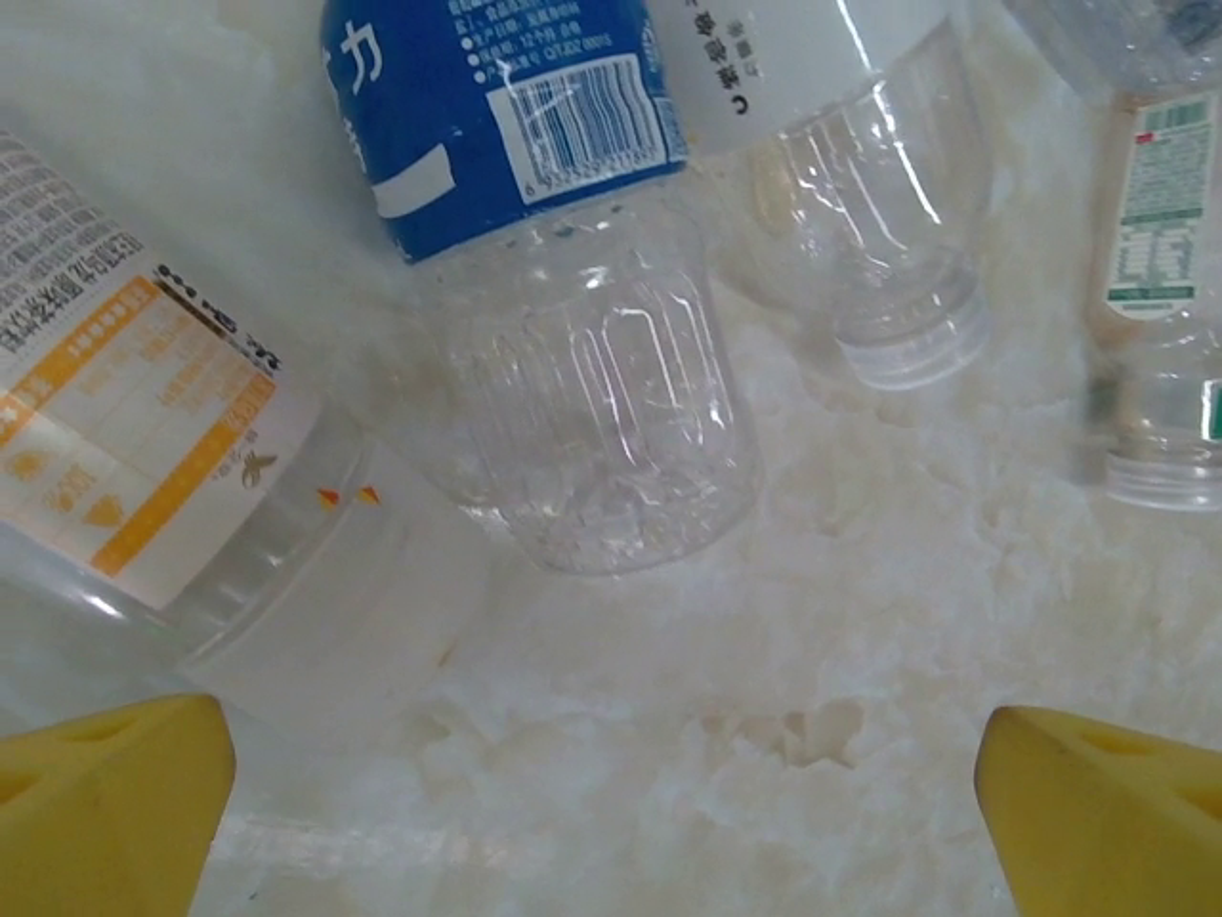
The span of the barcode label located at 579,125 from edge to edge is 0.019 m.
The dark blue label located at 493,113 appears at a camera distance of 0.124 m.
